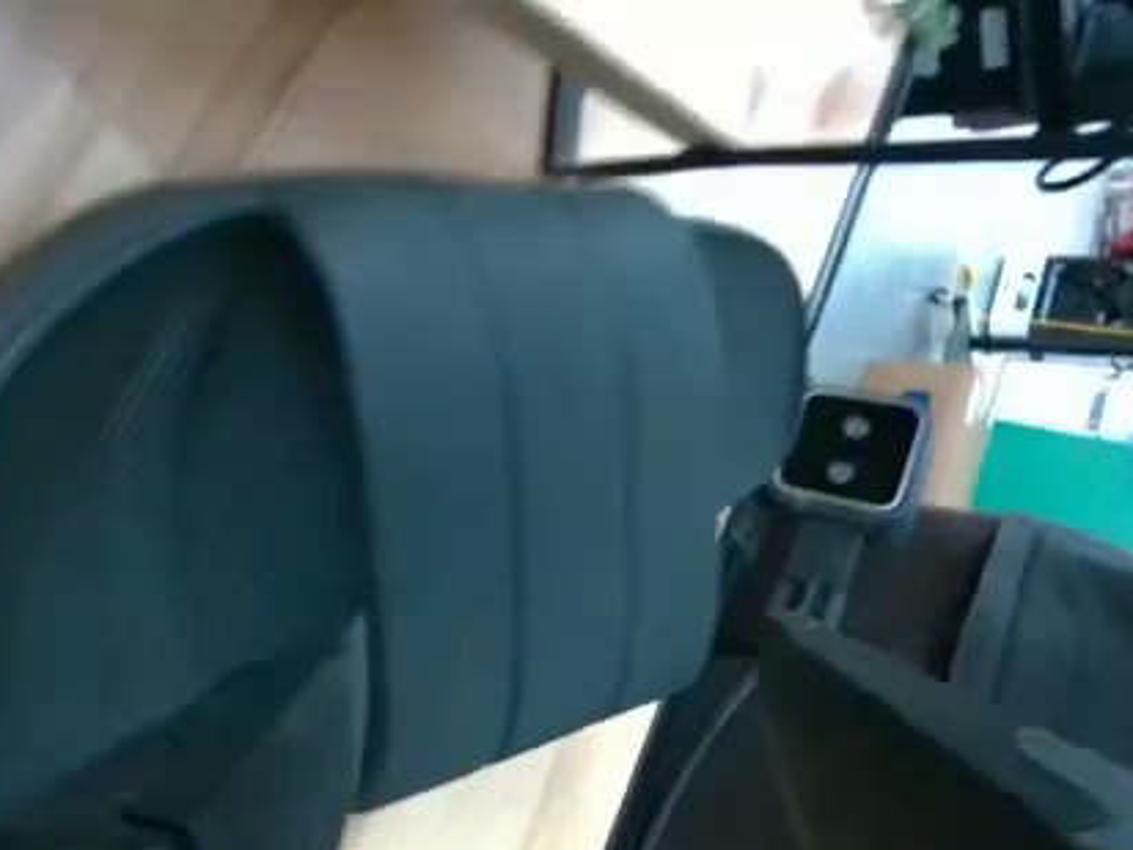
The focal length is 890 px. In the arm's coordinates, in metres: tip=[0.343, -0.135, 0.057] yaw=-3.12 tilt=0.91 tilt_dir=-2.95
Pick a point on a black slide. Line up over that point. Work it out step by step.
Black slide: pixel (303, 496)
Where the gripper would land: (426, 614)
Error right in the image ≈ -0.004 m
Error up in the image ≈ 0.015 m
Image right, in the arm's axes = (cos(yaw), sin(yaw)) = (cos(-3.12), sin(-3.12)) = (-1.000, -0.022)
Image up, in the arm's axes = (-sin(yaw), cos(yaw)) = (0.022, -1.000)
Move = error right * image right + error up * image up = -0.004 * (-1.000, -0.022) + 0.015 * (0.022, -1.000) = (0.004, -0.015) m
Target = tip + move = (0.343, -0.135) + (0.004, -0.015) = (0.347, -0.150) m
Distance to move = sqrt(0.004^2 + (-0.015)^2) = 0.016 m
Lined up to begin with (within 0.02 m)? 0.016 < 0.02, so yes
